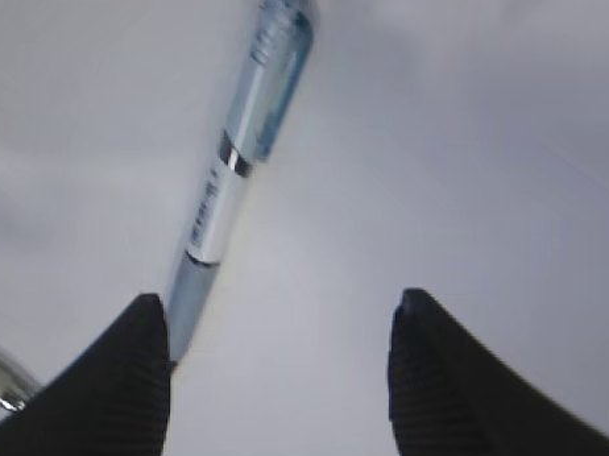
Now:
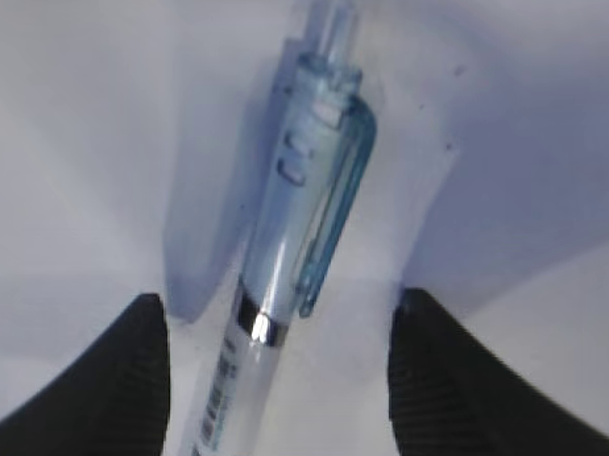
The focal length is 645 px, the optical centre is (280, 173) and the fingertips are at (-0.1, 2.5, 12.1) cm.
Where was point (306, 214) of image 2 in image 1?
[267, 87]
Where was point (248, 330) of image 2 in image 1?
[226, 161]
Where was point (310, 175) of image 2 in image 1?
[271, 60]
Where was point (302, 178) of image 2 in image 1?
[266, 62]
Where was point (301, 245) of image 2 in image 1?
[262, 111]
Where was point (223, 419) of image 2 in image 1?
[206, 225]
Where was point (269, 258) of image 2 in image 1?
[241, 112]
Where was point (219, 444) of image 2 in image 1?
[202, 243]
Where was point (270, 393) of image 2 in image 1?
[242, 210]
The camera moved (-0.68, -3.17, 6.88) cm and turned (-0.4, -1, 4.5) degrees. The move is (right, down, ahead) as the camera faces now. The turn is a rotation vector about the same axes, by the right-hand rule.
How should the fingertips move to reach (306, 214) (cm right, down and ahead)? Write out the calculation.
In image 1: (267, 87)
Lens distortion: small
Corrected for the turn = (267, 87) rotated by (0.4, 1, -4.5) degrees = (271, 83)
Shift in y = 83 - 214 = -131 px
Pixels from centre = 83 - 173 = -90 px
Depth = (focal length * move down - pixels from centre * move ahead) / shift = (645 * (-3.17) - (-90) * 6.88) / (-131) = (-2044.65 - (-619.2)) / (-131) = -1425.45 / (-131) = 10.9 cm
Right of the camera = (x - centre x) * depth / focal length = (306 - 280) * 10.9 / 645 = 0.4 cm
Down from the camera = (y - centre y) * depth / focal length = (214 - 173) * 10.9 / 645 = 0.7 cm
Offset = (right, down, depth) - fingertips = (0.4, 0.7, 10.9) - (-0.1, 2.5, 12.1) = (0.5, -1.8, -1.2) cm
Between the fingers? no
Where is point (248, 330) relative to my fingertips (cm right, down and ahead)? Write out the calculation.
In image 1: (226, 161)
Lens distortion: small
Corrected for the turn = (226, 161) rotated by (0.4, 1, -4.5) degrees = (236, 160)
Shift in y = 160 - 330 = -170 px
Pixels from centre = 160 - 173 = -13 px
Depth = (focal length * move down - pixels from centre * move ahead) / shift = (645 * (-3.17) - (-13) * 6.88) / (-170) = (-2044.65 - (-89.44)) / (-170) = -1955.21 / (-170) = 11.5 cm
Right of the camera = (x - centre x) * depth / focal length = (248 - 280) * 11.5 / 645 = -0.6 cm
Down from the camera = (y - centre y) * depth / focal length = (330 - 173) * 11.5 / 645 = 2.8 cm
Offset = (right, down, depth) - fingertips = (-0.6, 2.8, 11.5) - (-0.1, 2.5, 12.1) = (-0.5, 0.3, -0.6) cm
Between the fingers? yes
